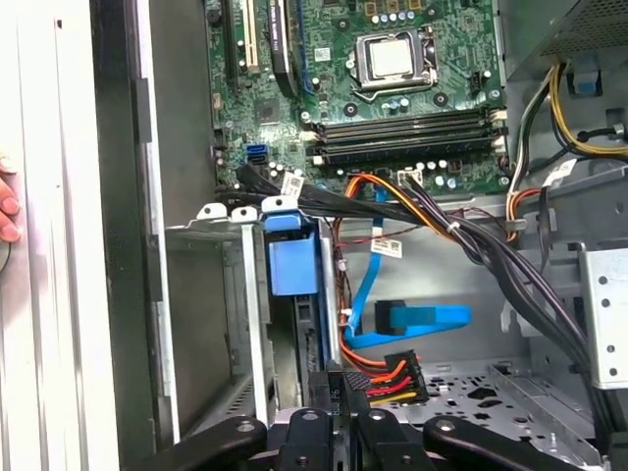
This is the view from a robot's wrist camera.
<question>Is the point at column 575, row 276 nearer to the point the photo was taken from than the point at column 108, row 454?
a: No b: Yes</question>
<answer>b: Yes</answer>
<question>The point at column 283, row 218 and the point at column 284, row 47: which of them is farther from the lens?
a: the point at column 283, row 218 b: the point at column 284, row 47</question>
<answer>b: the point at column 284, row 47</answer>
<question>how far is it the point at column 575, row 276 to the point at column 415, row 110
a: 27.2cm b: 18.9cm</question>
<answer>b: 18.9cm</answer>
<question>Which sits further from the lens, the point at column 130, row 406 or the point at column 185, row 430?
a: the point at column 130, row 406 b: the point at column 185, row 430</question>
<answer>b: the point at column 185, row 430</answer>
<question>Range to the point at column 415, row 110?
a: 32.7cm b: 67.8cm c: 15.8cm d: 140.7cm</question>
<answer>a: 32.7cm</answer>
